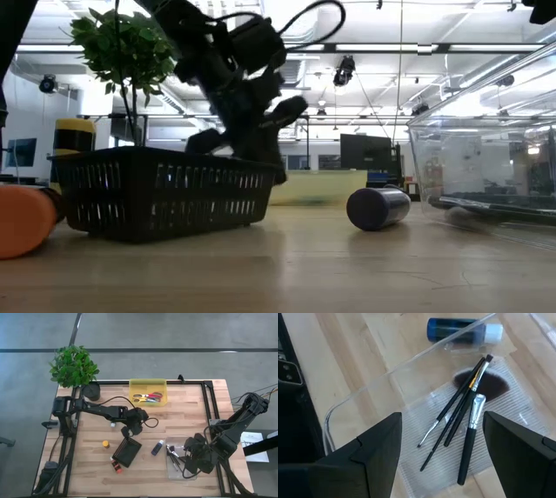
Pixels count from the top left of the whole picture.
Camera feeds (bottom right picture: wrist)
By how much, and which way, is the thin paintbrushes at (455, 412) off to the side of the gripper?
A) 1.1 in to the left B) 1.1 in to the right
B
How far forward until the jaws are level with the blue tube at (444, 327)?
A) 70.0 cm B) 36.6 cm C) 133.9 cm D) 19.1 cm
D
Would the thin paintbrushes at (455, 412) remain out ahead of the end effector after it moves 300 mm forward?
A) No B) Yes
A
